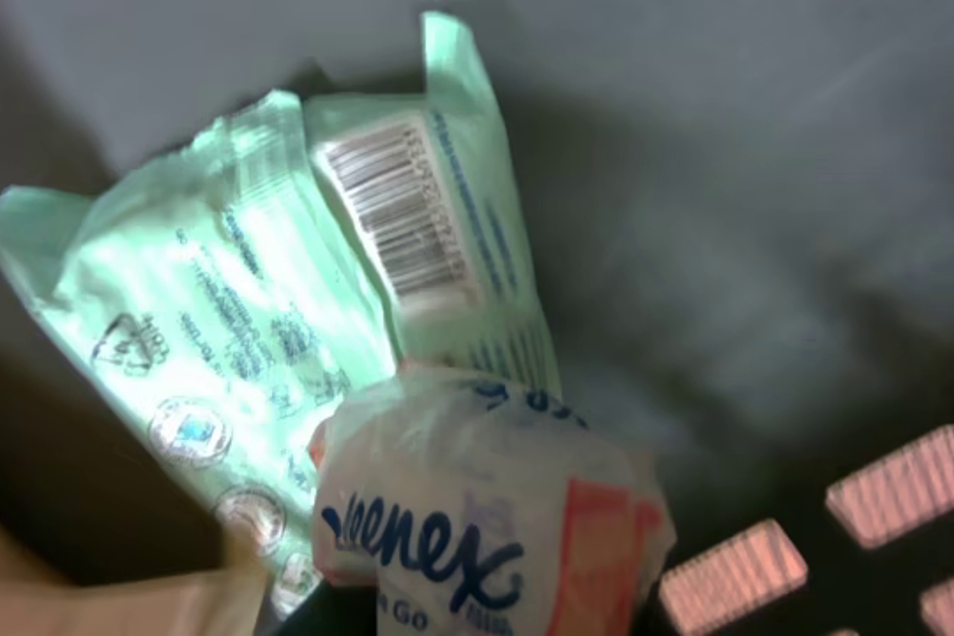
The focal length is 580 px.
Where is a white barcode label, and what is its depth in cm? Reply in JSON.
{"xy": [380, 161], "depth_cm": 8.3}
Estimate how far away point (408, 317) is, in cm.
8.7
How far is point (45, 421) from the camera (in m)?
0.115
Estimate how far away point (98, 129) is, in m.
0.094
